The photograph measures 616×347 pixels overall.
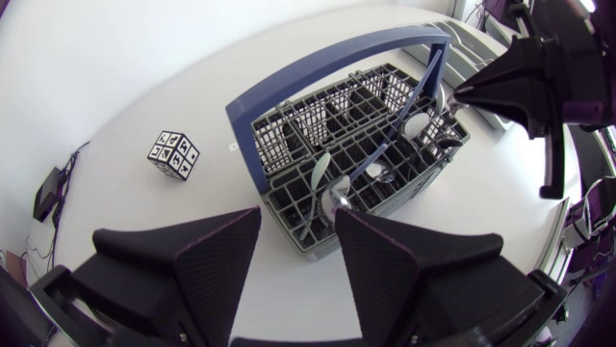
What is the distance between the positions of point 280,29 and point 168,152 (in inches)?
20.07

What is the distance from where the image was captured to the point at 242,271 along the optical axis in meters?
0.09

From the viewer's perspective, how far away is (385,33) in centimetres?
12.8

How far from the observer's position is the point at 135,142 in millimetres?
429

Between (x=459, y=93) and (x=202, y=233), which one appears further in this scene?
(x=459, y=93)

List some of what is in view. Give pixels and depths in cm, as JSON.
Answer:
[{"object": "utensils", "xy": [332, 197], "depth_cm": 15.6}, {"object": "basket", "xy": [290, 126], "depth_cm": 22.3}]

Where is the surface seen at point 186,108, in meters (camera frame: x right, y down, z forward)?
(-0.263, -0.114, 0.454)

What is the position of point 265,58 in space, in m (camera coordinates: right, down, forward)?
(-0.086, -0.251, 0.512)

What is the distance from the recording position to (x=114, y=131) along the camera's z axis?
0.48 meters

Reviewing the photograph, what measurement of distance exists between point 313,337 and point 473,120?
46.4 cm

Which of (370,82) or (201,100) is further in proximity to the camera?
(201,100)

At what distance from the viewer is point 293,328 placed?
21.2 centimetres

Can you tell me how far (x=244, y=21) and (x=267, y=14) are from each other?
0.07m

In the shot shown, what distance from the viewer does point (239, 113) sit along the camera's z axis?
0.12 m

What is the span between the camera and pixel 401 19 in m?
0.58

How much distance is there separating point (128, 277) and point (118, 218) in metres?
0.44

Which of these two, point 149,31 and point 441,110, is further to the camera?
point 149,31

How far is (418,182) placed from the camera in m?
0.17
